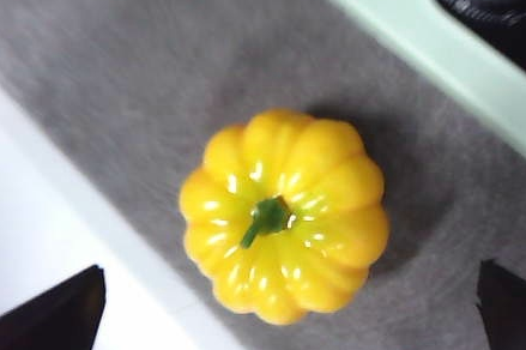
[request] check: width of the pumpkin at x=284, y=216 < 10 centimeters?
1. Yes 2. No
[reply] 1
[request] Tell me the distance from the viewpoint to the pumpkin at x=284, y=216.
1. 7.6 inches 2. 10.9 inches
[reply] 1
